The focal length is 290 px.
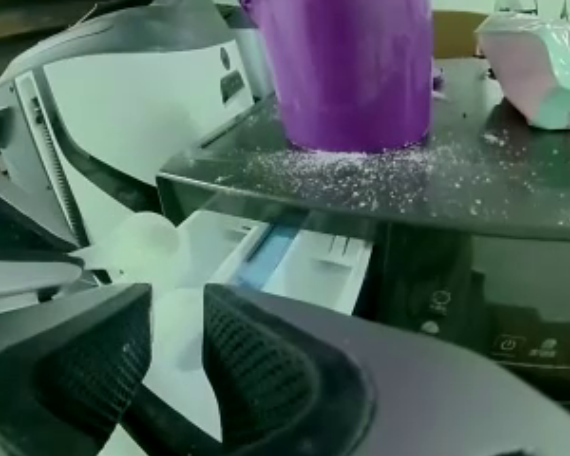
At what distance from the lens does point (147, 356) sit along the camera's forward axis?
0.104m

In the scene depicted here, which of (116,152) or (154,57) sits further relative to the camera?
(116,152)

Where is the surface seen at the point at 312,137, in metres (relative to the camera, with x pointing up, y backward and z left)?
(0.075, -0.244, -0.026)

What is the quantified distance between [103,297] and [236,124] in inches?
11.71

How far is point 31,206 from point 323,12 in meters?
0.232

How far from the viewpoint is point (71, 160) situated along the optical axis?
0.454 metres

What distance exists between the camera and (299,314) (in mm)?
92

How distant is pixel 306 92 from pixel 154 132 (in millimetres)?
333

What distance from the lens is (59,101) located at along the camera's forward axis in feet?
1.257

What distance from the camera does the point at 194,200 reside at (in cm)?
25.4

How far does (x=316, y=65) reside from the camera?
0.198 m

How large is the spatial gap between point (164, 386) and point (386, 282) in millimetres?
142

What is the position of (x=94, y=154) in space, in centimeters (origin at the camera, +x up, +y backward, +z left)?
(12.6, -44.6, 35.5)

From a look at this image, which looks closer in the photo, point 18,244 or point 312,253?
point 18,244

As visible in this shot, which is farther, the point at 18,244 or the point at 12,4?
the point at 12,4

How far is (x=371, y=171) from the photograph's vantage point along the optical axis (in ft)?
0.674

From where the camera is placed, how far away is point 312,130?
0.240 meters

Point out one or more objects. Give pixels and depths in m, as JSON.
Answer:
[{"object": "translucent white plastic scoop", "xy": [133, 244], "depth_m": 0.164}]
